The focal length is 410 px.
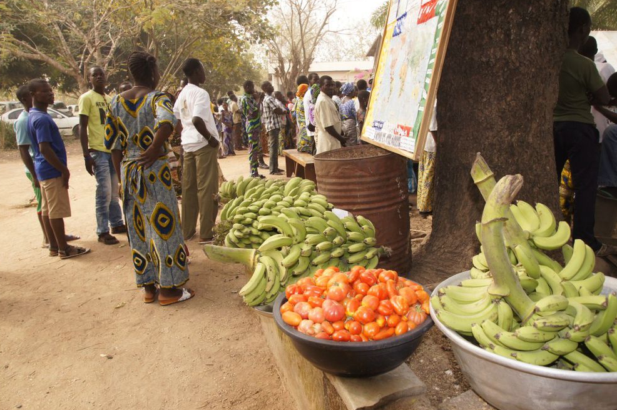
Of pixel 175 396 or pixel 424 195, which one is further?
pixel 424 195

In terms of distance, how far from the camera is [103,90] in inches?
228

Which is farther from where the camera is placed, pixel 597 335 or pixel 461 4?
pixel 461 4

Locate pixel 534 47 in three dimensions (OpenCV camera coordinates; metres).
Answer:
(1.62, -1.13, 2.94)

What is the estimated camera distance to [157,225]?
394cm

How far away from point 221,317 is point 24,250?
160 inches

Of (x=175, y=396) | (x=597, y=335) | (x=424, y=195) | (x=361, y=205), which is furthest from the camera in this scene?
(x=424, y=195)

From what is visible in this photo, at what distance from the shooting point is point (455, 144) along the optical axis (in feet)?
11.0

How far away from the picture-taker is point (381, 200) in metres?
3.61

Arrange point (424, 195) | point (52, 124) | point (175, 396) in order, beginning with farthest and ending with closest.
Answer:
point (424, 195) → point (52, 124) → point (175, 396)

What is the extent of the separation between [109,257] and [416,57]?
4.73m

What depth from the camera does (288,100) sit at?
53.4 feet

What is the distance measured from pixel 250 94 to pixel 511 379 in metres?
8.99

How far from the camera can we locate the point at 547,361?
1280 mm

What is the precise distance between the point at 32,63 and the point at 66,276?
2190 cm

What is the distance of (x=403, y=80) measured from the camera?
3.24 meters

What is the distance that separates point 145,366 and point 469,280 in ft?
8.81

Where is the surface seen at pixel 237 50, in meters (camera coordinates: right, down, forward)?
(-2.66, -5.80, 15.38)

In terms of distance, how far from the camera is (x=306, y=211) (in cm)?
280

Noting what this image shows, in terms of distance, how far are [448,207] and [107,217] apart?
16.2ft

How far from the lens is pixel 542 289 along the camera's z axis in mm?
1539

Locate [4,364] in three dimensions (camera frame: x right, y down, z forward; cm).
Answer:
(-252, 133, 342)

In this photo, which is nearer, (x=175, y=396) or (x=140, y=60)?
(x=175, y=396)
